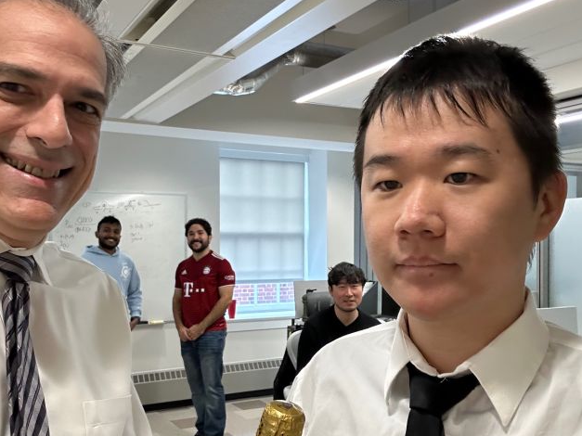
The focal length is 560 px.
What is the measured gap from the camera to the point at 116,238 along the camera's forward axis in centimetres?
515

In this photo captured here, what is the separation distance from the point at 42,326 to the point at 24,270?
4.1 inches

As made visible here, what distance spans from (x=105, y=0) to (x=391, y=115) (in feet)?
8.00

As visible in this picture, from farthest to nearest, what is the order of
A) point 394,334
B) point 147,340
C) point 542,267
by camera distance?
point 147,340 > point 542,267 > point 394,334

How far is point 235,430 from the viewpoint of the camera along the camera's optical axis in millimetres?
5157

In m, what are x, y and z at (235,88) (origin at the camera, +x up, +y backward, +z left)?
(1.10, -4.86, 0.47)

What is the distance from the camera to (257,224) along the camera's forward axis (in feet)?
24.1

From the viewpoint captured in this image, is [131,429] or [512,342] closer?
[512,342]

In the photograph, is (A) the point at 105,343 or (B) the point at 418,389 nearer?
(B) the point at 418,389

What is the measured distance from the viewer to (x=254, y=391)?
6.47 m

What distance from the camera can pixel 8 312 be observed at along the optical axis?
2.98ft

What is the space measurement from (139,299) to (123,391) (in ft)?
14.7

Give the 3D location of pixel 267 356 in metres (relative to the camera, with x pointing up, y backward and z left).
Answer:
(-1.70, -6.82, 0.28)

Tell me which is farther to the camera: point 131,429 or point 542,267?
point 542,267

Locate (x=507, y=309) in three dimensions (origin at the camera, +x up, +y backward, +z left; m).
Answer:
(-0.14, -0.82, -0.32)

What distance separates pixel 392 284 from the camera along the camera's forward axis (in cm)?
79

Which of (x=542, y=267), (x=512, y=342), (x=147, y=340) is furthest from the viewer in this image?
(x=147, y=340)

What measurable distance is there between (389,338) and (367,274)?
6553 mm

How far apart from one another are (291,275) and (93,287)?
6.47 meters

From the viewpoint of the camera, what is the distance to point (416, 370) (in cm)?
86

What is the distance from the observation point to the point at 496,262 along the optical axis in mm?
751

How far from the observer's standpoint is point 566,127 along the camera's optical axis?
4677mm

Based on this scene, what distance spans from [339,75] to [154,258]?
318 cm
